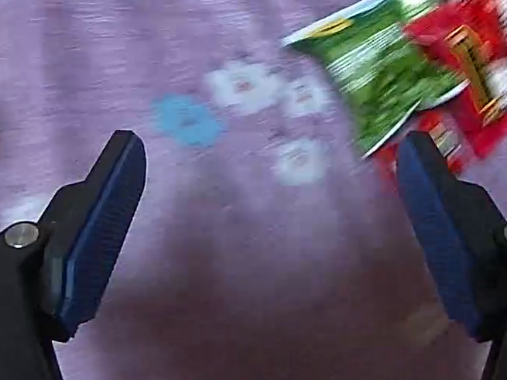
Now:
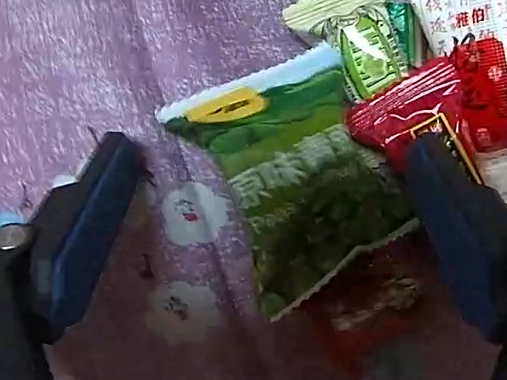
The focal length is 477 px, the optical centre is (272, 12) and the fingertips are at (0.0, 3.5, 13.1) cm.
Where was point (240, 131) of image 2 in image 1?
[334, 39]
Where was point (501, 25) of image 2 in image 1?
out of view
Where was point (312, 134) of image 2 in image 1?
[383, 37]
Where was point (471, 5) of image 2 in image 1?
out of view
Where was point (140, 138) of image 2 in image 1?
[268, 48]
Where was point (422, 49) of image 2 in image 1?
out of view
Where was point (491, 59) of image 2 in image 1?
out of view
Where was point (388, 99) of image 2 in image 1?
[427, 16]
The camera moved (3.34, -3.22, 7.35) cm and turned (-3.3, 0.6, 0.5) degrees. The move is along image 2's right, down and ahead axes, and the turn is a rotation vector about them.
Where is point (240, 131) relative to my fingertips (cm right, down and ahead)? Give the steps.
In image 1: (334, 39)
Lens distortion: small
Corrected for the turn = (334, 39) rotated by (3.3, -0.6, -0.5) degrees = (329, 11)
Shift in y = 11 − 131 = -120 px
Pixels from centre = 11 − 12 = -1 px
Depth = (focal length × move down − pixels from centre × move ahead) / shift = (477 × (-3.22) − (-1) × 7.35) / (-120) = (-1535.94 − (-7.35)) / (-120) = -1528.59 / (-120) = 12.7 cm
Right of the camera = (x − centre x) × depth / focal length = (240 − 272) × 12.7 / 477 = -0.9 cm
Down from the camera = (y − centre y) × depth / focal length = (131 − 12) × 12.7 / 477 = 3.2 cm
From the fingertips = (right, down, depth) − fingertips = (-0.9, 3.2, 12.7) − (0.0, 3.5, 13.1) = (-0.9, -0.3, -0.4) cm
Is that point where the fingertips would close? yes
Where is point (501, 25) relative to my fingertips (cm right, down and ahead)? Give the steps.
In image 1: out of view, so can't triangulate
Depth ≈ 12.3 cm
Right of the camera ≈ 6.5 cm
Down from the camera ≈ 0.4 cm
From the fingertips = (right, down, depth) − fingertips = (6.5, 0.4, 12.3) − (0.0, 3.5, 13.1) = (6.5, -3.1, -0.8) cm
Is that point where the fingertips would close? no
